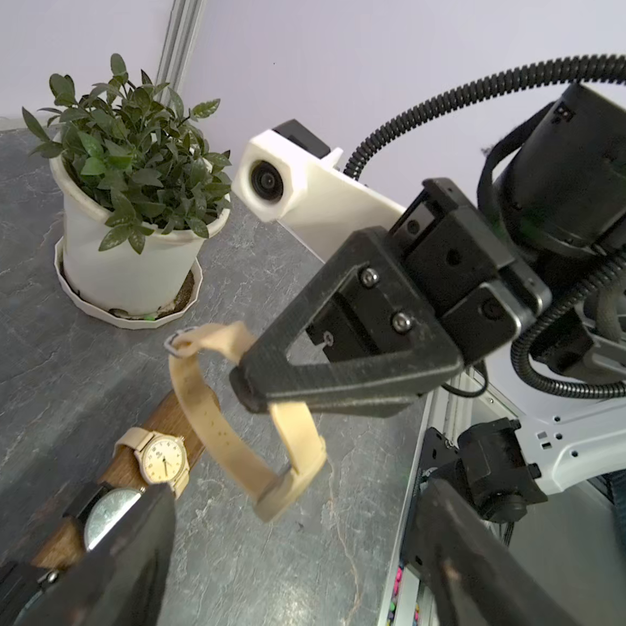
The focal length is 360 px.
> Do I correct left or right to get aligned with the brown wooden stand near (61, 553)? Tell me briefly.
I'm going with left.
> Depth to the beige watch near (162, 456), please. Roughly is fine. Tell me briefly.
It's 260 mm away.
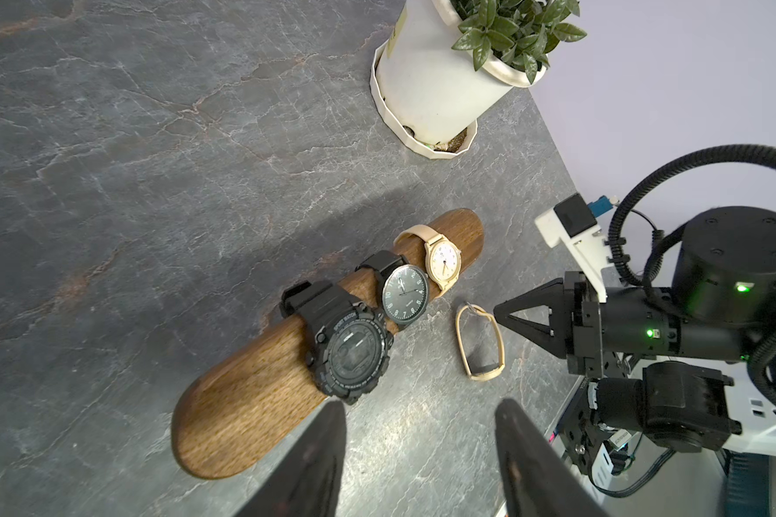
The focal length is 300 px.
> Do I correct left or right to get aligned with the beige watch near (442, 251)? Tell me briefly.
I'm going with right.
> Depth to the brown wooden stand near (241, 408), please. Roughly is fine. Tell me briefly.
It's 149 mm away.
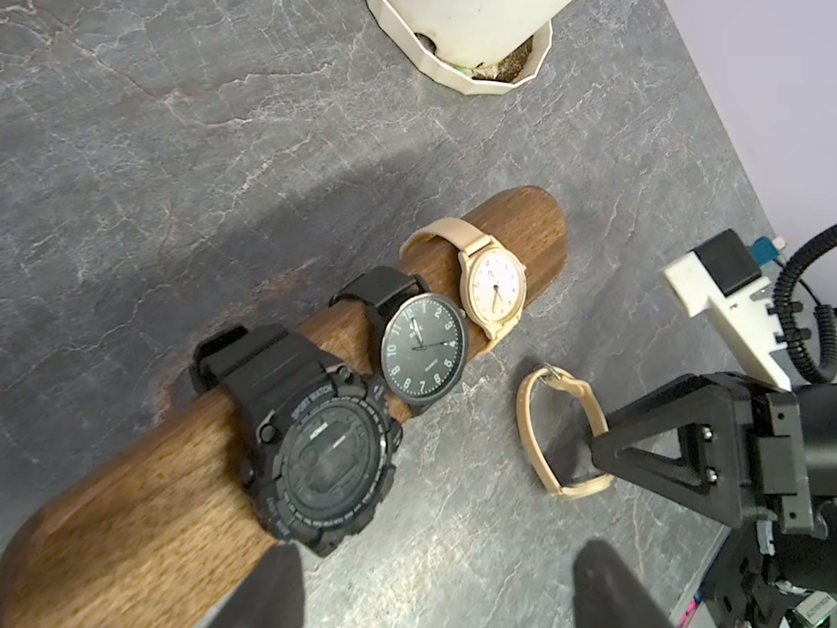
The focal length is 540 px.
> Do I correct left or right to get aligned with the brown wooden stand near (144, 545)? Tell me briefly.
I'm going with left.
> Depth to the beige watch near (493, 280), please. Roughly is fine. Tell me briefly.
It's 226 mm away.
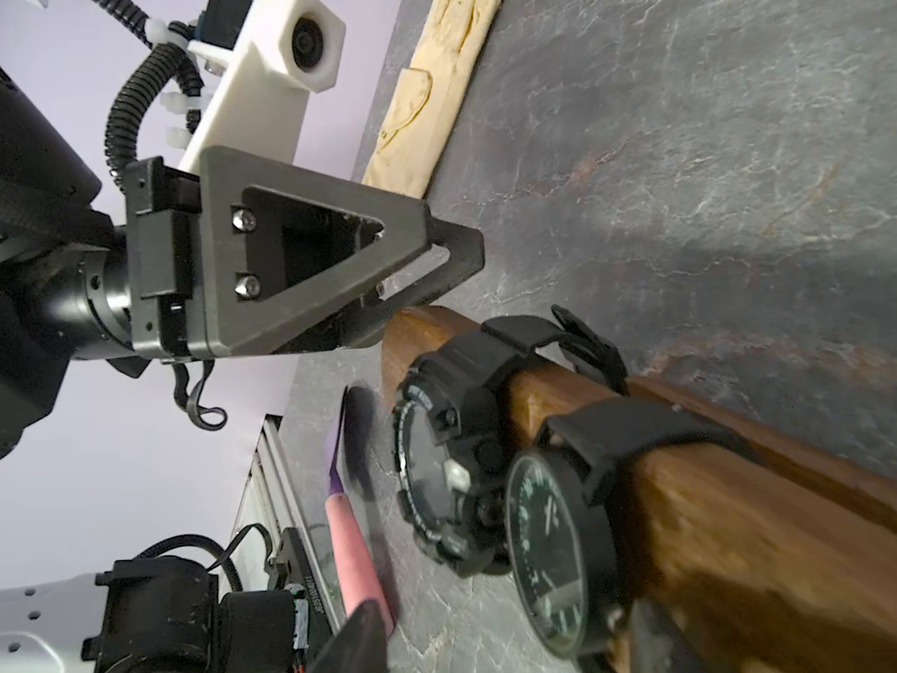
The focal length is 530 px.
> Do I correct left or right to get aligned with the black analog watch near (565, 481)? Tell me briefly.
I'm going with right.
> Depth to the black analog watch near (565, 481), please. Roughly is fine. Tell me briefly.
It's 109 mm away.
